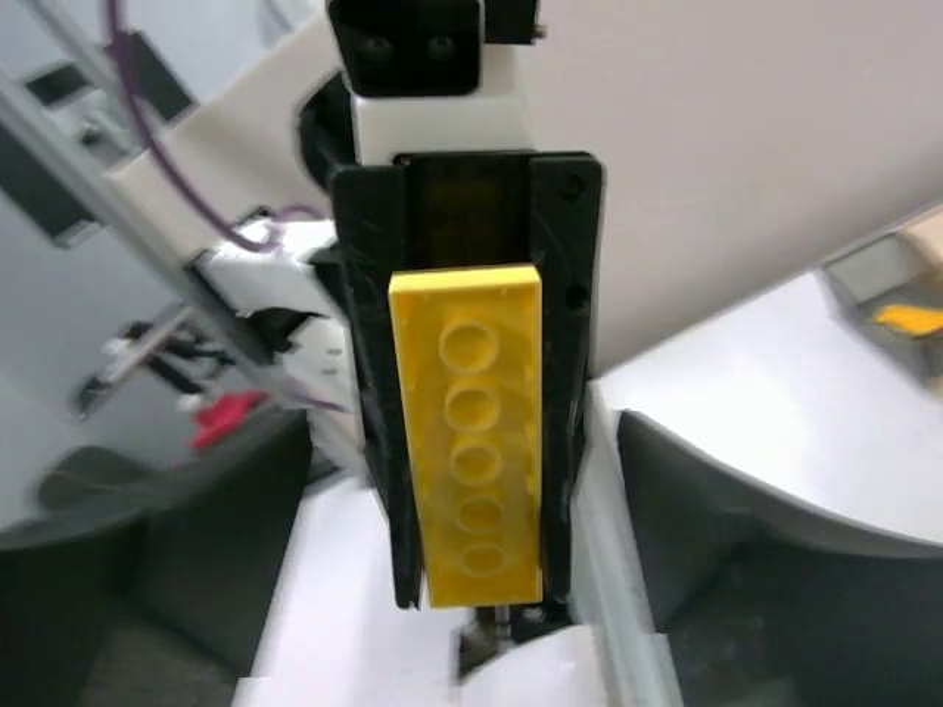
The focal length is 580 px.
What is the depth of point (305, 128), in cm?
25.9
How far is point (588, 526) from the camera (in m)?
0.609
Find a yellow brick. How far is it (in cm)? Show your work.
Position in the image: (466, 324)
Opposite edges: (408, 441), (539, 433)
Apparent size = √((539 − 408)² + (441 − 433)²) = 131 px
Real size ≈ 3.0 cm
Depth = focal length × real size ÷ apparent size = 580 × 3.0 ÷ 131 = 13.3 cm
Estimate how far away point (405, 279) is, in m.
0.123
